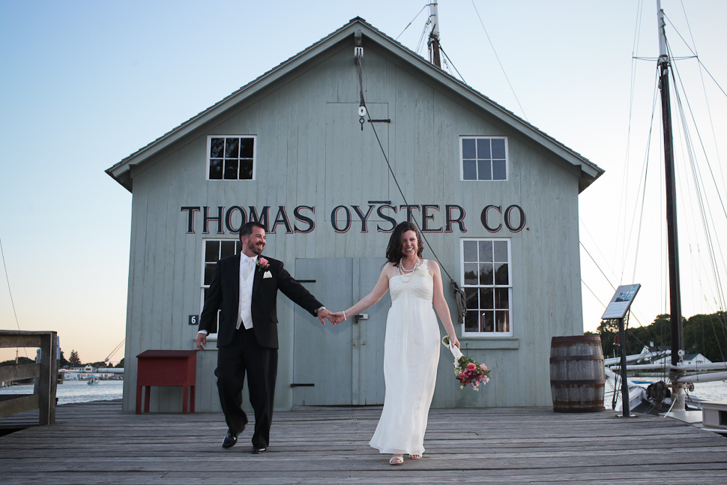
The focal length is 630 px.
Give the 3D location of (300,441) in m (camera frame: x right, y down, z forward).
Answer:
(-0.65, 2.03, 6.47)

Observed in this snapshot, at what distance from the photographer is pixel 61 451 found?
19.4 ft

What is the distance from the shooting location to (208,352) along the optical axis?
397 inches

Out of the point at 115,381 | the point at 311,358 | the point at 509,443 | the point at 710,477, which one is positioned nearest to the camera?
the point at 710,477

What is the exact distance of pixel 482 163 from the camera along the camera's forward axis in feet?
35.2

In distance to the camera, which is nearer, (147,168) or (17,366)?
(17,366)

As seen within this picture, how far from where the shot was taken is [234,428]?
235 inches

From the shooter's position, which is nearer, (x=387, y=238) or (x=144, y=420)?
(x=144, y=420)

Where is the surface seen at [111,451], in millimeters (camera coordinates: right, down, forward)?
(-2367, 1962, 5926)

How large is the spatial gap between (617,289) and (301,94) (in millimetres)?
5992

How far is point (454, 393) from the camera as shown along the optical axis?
10.1 metres

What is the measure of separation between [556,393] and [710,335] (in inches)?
1664

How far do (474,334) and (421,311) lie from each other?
4885 mm

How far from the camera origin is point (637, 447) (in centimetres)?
584

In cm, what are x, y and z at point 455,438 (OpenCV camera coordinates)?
(96, 204, 660)

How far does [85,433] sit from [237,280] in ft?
9.46

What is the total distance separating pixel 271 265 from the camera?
20.1 ft

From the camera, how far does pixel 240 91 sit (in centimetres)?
1034

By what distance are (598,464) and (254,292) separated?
3.32 metres

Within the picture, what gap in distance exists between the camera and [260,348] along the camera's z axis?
5.83 m

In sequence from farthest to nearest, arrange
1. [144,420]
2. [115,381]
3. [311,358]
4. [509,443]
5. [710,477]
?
[115,381] → [311,358] → [144,420] → [509,443] → [710,477]

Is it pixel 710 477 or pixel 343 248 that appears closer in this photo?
pixel 710 477

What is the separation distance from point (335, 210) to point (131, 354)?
400 cm
